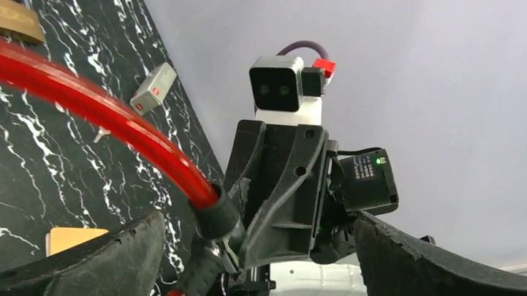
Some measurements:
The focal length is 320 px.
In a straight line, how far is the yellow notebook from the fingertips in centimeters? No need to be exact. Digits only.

36

